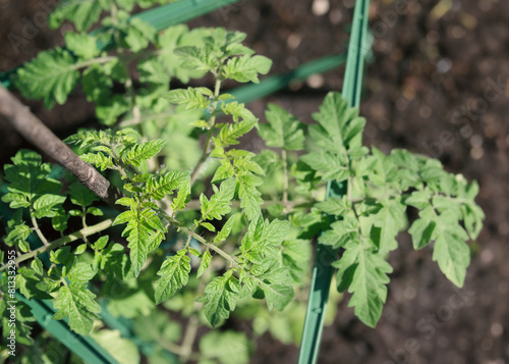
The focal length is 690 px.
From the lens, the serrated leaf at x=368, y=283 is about 57.8 cm away.
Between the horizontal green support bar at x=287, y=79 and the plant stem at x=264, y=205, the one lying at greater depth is the horizontal green support bar.
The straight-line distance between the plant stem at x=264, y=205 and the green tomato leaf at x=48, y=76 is 23.5 cm.
